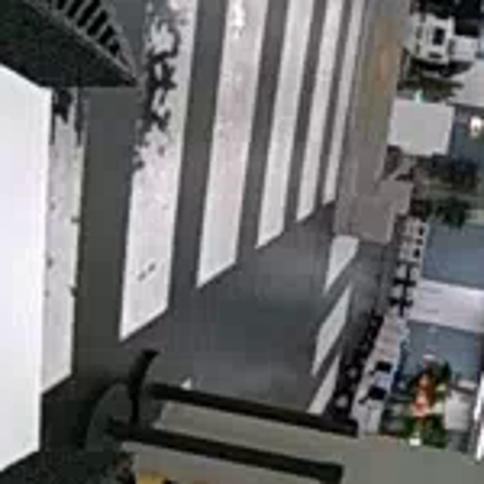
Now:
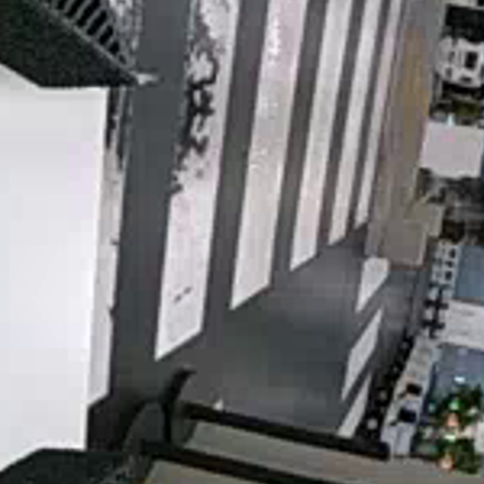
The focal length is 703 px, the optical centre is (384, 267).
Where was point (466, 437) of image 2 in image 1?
[435, 413]
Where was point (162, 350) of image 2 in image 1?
[127, 329]
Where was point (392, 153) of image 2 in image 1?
[359, 130]
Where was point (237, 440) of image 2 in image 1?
[205, 419]
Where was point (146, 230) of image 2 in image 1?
[108, 208]
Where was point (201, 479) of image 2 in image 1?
[170, 459]
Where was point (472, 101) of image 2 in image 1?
[440, 78]
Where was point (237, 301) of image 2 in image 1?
[203, 280]
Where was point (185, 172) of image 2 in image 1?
[147, 148]
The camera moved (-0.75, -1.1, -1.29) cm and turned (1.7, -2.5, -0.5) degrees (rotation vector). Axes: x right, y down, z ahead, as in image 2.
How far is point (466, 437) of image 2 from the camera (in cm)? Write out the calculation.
In image 1: (435, 413)
Lens distortion: small
With the camera's turn undone = (435, 413) rotated by (-1.7, 2.5, 0.5) degrees = (465, 436)
Shift in x = 465 - 466 = -1 px, too small to triangulate
Estimated depth ≈ 1115.3 cm
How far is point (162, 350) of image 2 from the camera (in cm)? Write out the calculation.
In image 1: (127, 329)
Lens distortion: small
With the camera's turn undone = (127, 329) rotated by (-1.7, 2.5, 0.5) degrees = (160, 347)
Shift in y = 347 - 350 = -3 px, too small to triangulate
Estimated depth ≈ 262.6 cm
